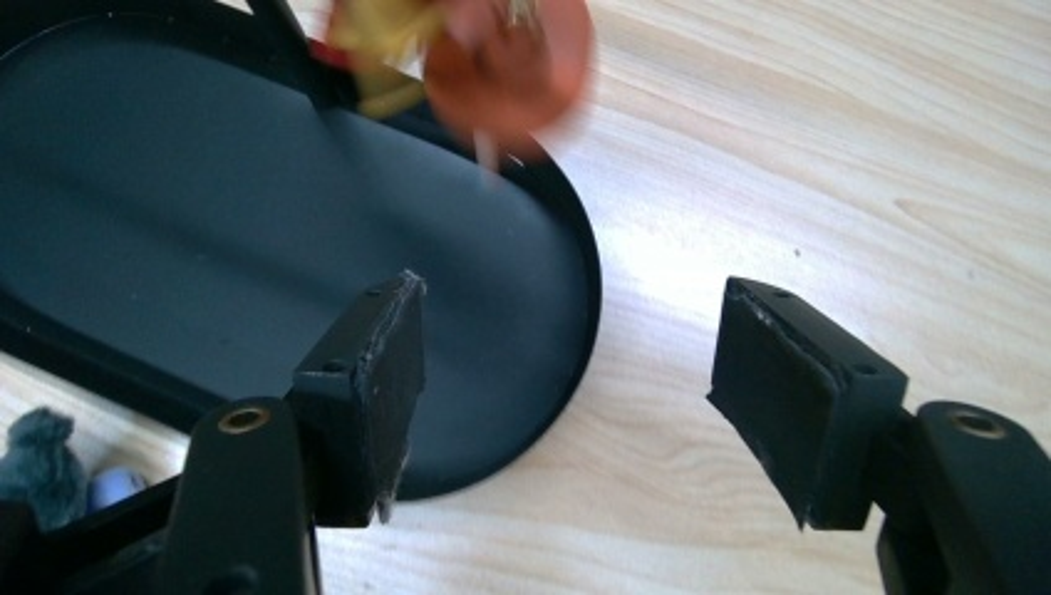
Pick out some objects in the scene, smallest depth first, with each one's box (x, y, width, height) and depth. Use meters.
- teal plush toy: [0, 407, 87, 124], 0.180 m
- light purple object: [87, 466, 59, 47], 0.199 m
- black oval tray: [0, 0, 600, 498], 0.230 m

